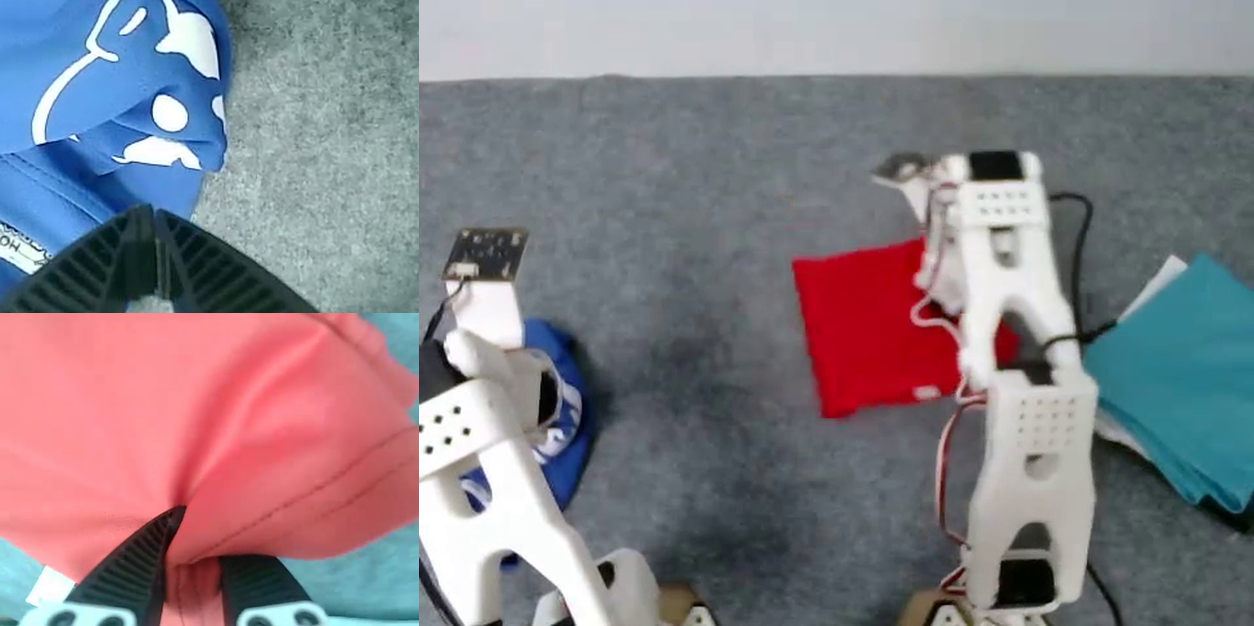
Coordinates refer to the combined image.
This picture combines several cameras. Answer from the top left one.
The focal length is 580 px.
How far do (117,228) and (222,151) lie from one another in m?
0.048

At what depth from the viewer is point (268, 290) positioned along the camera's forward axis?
0.337ft

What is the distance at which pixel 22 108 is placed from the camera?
0.164 metres

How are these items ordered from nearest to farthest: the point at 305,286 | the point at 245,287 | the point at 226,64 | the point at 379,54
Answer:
1. the point at 245,287
2. the point at 226,64
3. the point at 379,54
4. the point at 305,286

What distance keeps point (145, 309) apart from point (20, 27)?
0.419 ft

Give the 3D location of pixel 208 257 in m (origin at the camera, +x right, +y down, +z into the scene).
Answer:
(0.000, 0.019, 0.113)

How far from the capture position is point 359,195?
22.6 centimetres

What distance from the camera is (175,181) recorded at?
0.215 meters

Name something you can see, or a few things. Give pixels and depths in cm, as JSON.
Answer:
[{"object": "sewn-in label", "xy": [0, 242], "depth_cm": 19.7}]

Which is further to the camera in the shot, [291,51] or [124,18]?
[291,51]

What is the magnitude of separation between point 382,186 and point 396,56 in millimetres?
49

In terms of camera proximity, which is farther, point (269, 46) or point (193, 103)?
point (269, 46)

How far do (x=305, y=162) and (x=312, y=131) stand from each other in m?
0.012

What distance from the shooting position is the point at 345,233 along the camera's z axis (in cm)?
23.0

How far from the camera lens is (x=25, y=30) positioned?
0.172 metres

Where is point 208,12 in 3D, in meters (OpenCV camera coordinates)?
(0.000, -0.044, 0.174)

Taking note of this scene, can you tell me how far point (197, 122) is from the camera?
157 mm

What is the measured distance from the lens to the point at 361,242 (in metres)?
0.231
